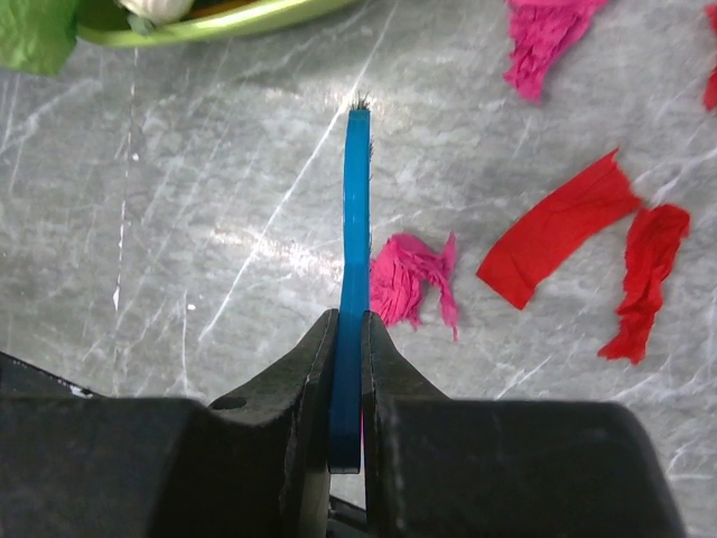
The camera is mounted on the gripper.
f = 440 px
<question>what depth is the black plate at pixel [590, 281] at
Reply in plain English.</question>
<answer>I don't see the black plate anywhere in the frame.</answer>
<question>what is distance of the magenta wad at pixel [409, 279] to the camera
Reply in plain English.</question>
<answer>I'd say 32.4 cm.</answer>
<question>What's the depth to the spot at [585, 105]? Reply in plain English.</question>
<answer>It's roughly 28.4 cm from the lens.</answer>
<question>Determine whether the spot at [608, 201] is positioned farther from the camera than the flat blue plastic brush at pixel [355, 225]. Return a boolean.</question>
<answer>True</answer>
